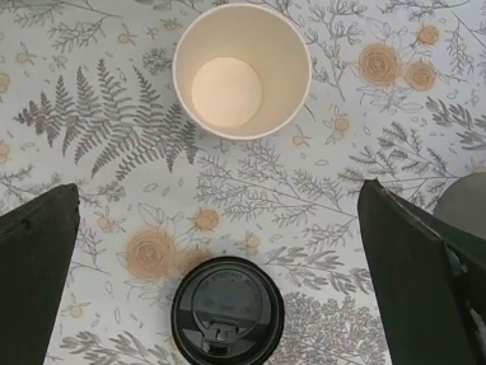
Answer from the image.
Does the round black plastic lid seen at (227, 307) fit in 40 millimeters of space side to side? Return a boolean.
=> false
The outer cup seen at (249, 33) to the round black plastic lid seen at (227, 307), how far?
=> roughly 221 millimeters
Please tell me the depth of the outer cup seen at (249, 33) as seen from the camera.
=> roughly 366 millimeters
